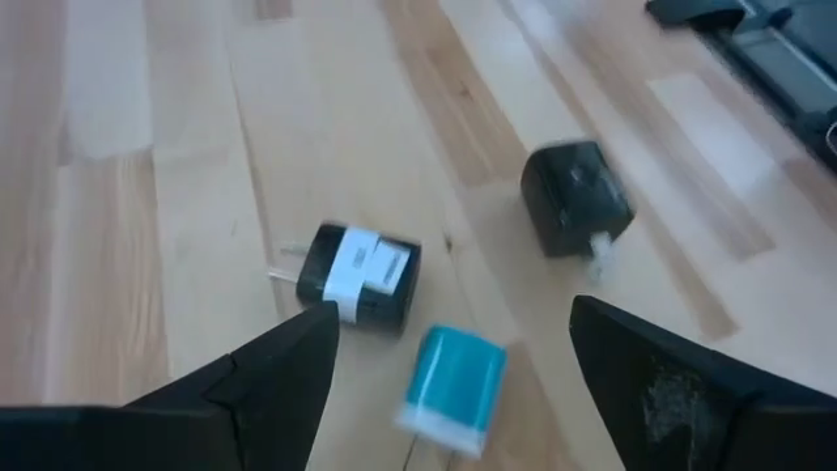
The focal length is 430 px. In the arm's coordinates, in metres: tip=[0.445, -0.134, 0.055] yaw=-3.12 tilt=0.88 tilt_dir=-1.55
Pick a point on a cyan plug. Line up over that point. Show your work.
Cyan plug: pixel (450, 383)
Going straight down, the gripper lands at: (452, 351)
Error right in the image ≈ -0.001 m
Error up in the image ≈ -0.010 m
Image right, in the arm's axes = (cos(yaw), sin(yaw)) = (cos(-3.12), sin(-3.12)) = (-1.000, -0.022)
Image up, in the arm's axes = (-sin(yaw), cos(yaw)) = (0.022, -1.000)
Move = error right × image right + error up × image up = -0.001 × (-1.000, -0.022) + (-0.010) × (0.022, -1.000) = (0.001, 0.010) m
New position = tip + move = (0.445, -0.134) + (0.001, 0.010) = (0.446, -0.124) m
Distance to move = √(0.001² + 0.010²) = 0.010 m
Lined up before the move (within 0.02 m)? 0.010 < 0.02, so yes
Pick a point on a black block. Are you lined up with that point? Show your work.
Black block: pixel (574, 196)
Going straight down, the gripper lands at: (452, 351)
Error right in the image ≈ 0.050 m
Error up in the image ≈ 0.059 m
Image right, in the arm's axes = (cos(yaw), sin(yaw)) = (cos(-3.12), sin(-3.12)) = (-1.000, -0.022)
Image up, in the arm's axes = (-sin(yaw), cos(yaw)) = (0.022, -1.000)
Move = error right × image right + error up × image up = 0.050 × (-1.000, -0.022) + 0.059 × (0.022, -1.000) = (-0.049, -0.060) m
New position = tip + move = (0.445, -0.134) + (-0.049, -0.060) = (0.396, -0.194) m
Distance to move = √((-0.049)² + (-0.060)²) = 0.077 m
Lined up (within 0.02 m)? 0.077 ≥ 0.02, so no
